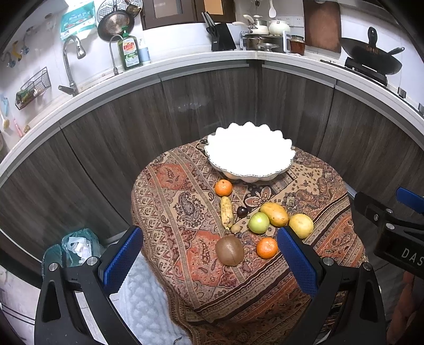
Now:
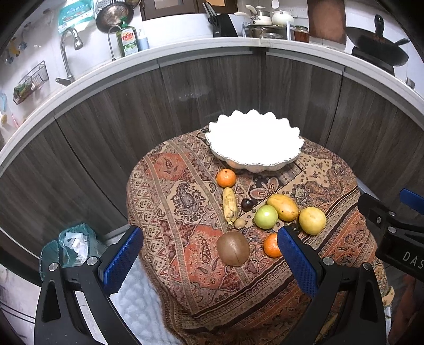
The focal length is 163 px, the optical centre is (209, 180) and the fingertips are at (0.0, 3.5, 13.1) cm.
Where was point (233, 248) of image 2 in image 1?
[230, 250]
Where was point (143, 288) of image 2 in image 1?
[151, 286]
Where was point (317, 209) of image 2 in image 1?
[305, 216]
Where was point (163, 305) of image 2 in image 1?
[169, 300]
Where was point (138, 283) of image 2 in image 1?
[147, 282]
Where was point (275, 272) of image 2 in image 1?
[267, 271]
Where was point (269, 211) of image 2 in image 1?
[261, 217]
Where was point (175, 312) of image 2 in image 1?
[180, 306]
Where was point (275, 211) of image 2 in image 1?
[267, 217]
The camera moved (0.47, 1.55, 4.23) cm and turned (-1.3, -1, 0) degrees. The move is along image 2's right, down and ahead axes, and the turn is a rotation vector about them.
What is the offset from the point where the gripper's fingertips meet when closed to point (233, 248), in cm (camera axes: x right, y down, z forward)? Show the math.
Same point in image 1: (230, 250)
Lens distortion: small
Without the rotation = (230, 250) rotated by (1.3, 1, 0) degrees = (233, 246)
Shift in y = 246 − 248 = -2 px, too small to triangulate
Depth by eye ≈ 25.5 cm
Right of the camera ≈ 3.9 cm
Down from the camera ≈ 11.4 cm
From the fingertips = (right, down, depth) − fingertips = (3.9, 11.4, 25.5) − (0.0, 3.5, 13.1) = (3.9, 7.9, 12.4) cm
Between the fingers? no
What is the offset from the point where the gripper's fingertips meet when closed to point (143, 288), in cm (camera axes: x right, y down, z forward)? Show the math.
Same point in image 1: (151, 286)
Lens distortion: too large to triangulate
Depth by eye ≈ 22.7 cm
Right of the camera ≈ -11.9 cm
Down from the camera ≈ 19.4 cm
From the fingertips = (right, down, depth) − fingertips = (-11.9, 19.4, 22.7) − (0.0, 3.5, 13.1) = (-11.9, 15.9, 9.6) cm
Between the fingers? no
